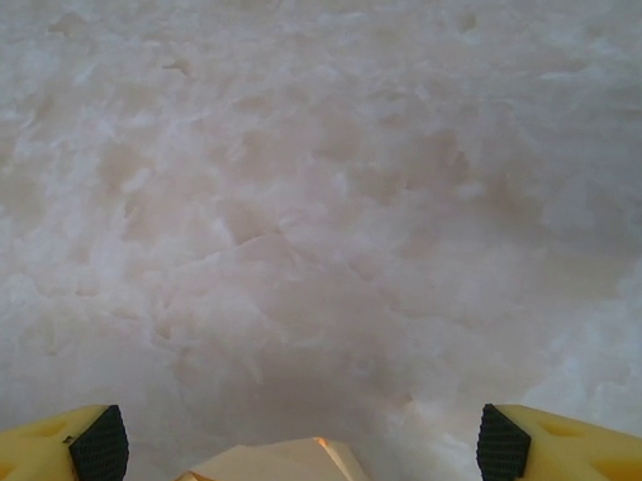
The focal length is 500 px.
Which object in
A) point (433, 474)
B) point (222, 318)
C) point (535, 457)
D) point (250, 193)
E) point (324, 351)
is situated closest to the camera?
point (535, 457)

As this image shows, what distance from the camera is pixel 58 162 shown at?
39.7 centimetres

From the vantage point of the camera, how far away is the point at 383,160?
1.063 feet

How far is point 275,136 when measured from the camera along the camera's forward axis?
35.3 centimetres

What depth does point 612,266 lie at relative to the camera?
267 mm

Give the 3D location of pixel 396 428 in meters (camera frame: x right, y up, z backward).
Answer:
(0.040, -0.099, -0.262)

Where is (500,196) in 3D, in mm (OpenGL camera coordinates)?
(105, 26, -296)

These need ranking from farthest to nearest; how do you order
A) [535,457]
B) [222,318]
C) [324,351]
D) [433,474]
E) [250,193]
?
1. [250,193]
2. [222,318]
3. [324,351]
4. [433,474]
5. [535,457]

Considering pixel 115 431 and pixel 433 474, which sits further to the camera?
pixel 433 474

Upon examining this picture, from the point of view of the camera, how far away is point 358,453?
0.860 feet

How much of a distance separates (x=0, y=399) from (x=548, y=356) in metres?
0.346

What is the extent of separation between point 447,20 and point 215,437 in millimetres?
315

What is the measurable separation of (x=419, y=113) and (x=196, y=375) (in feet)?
0.720

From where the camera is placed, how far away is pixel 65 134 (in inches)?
16.02

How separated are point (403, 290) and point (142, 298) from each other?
172 millimetres

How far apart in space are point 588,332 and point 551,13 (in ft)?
0.699

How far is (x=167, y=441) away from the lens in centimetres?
28.9

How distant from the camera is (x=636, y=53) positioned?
309 mm

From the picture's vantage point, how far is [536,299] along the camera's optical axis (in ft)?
0.886

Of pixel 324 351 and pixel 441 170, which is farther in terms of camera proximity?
pixel 441 170

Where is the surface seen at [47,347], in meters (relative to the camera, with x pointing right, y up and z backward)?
(-0.189, -0.074, -0.334)

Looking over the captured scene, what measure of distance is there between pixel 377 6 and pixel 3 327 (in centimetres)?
36.3

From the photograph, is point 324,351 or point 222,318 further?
point 222,318
